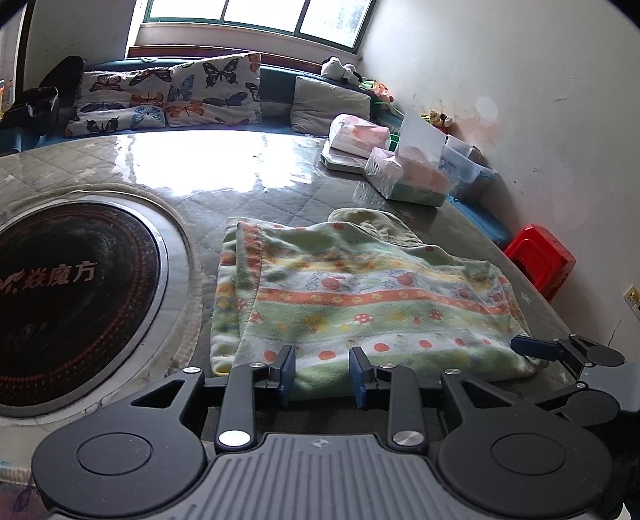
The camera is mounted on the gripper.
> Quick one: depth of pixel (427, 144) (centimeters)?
~45.2 centimeters
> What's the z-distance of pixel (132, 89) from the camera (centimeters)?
~116.4 centimeters
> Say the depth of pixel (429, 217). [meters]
~0.441 meters
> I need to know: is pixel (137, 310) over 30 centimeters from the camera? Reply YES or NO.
NO
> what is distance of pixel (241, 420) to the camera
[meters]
~0.068 meters
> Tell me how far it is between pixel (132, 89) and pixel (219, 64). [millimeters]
~546 millimeters
